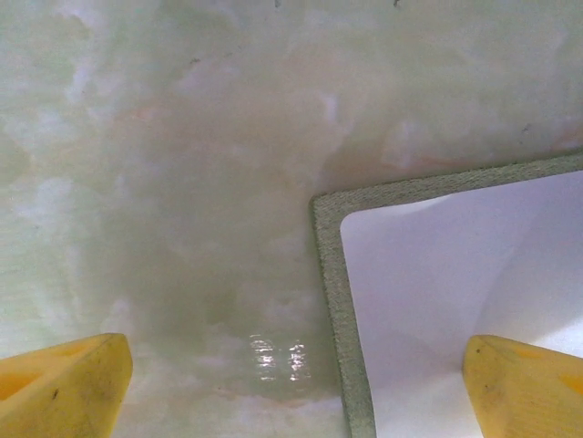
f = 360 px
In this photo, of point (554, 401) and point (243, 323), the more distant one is point (243, 323).
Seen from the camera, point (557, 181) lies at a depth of 3 in.
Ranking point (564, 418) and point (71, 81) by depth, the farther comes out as point (71, 81).
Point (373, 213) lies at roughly 4 in from the camera.
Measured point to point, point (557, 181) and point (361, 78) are 2 in apart.
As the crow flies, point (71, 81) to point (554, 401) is 5 in.
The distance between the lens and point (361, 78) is 3 in.
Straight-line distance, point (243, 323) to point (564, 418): 3 in.
